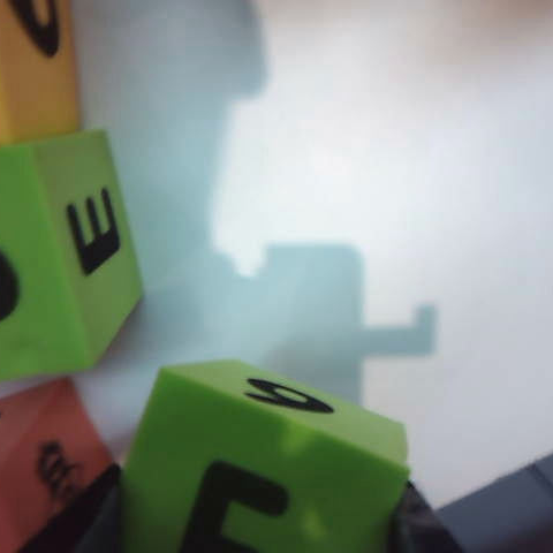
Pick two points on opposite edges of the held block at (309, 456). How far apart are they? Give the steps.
Real size ~ 5.3 cm
Opposite edges: (128, 456), (407, 456)
Size in pixels = 407 - 128 = 279 px
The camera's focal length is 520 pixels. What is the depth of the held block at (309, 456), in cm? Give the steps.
Depth = focal length * real size / size in pixels = 520 * 5.3 / 279 = 9.9 cm
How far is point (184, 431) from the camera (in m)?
0.10
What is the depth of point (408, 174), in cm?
16.1
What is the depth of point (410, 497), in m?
0.09
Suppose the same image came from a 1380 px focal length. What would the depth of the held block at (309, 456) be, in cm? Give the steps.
Depth = focal length * real size / size in pixels = 1380 * 5.3 / 279 = 26.2 cm
